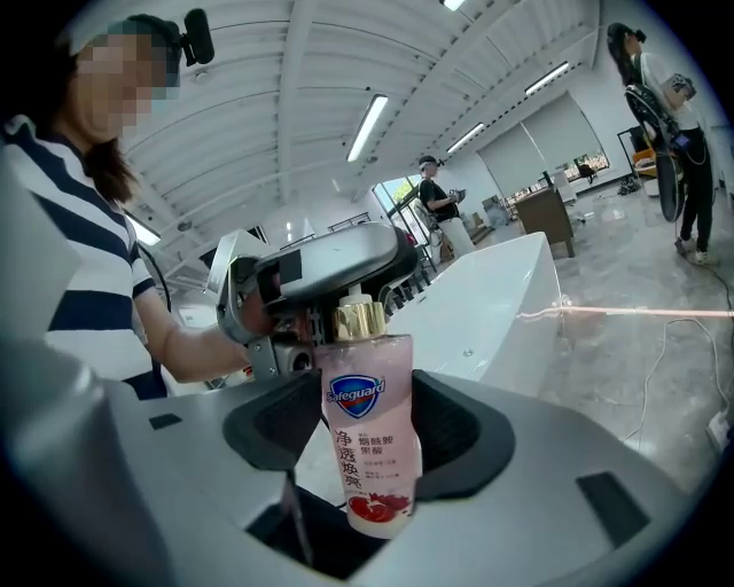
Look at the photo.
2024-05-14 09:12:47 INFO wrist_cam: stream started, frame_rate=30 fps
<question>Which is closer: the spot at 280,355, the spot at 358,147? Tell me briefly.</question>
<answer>That would be the spot at 280,355.</answer>
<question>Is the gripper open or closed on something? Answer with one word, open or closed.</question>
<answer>Closed</answer>
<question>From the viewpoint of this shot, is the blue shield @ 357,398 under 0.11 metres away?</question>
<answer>yes</answer>
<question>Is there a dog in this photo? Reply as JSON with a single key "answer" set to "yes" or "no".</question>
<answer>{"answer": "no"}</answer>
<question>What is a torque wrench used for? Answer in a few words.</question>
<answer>Tightening bolts to a set torque</answer>
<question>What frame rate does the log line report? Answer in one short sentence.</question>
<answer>The log reports a frame rate of 30 fps.</answer>
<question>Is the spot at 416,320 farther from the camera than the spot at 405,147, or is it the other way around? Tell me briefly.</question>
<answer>My answer is the spot at 405,147.</answer>
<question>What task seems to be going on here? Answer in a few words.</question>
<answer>Handling a pump bottle</answer>
